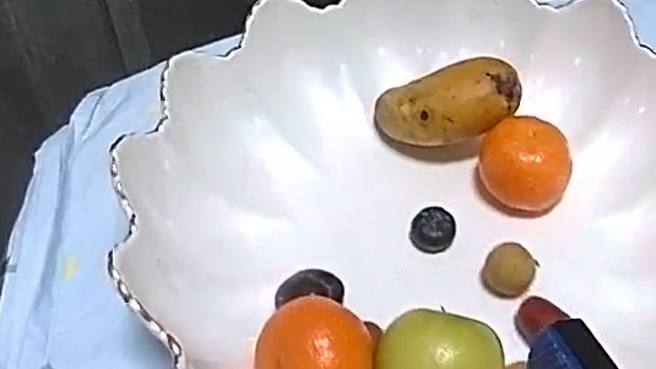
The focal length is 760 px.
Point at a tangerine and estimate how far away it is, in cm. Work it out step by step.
Pixel: (525, 163)
Edge pixels: (517, 215), (531, 117)
Apparent span = sqrt((531 - 517)^2 + (215 - 117)^2) = 99 px
True span: about 4.5 cm
Depth = focal length * true span / apparent span = 760 * 4.5 / 99 = 34.5 cm
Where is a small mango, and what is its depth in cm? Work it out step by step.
Pixel: (448, 102)
Edge pixels: (381, 134), (519, 77)
Apparent span = sqrt((519 - 381)^2 + (134 - 77)^2) = 149 px
True span: about 7.3 cm
Depth = focal length * true span / apparent span = 760 * 7.3 / 149 = 37.2 cm
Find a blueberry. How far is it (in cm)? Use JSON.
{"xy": [433, 231], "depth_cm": 32.9}
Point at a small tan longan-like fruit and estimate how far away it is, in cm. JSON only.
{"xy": [509, 271], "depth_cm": 30.4}
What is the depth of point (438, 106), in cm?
34.7
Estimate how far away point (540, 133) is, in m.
0.328
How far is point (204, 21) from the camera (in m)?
0.535
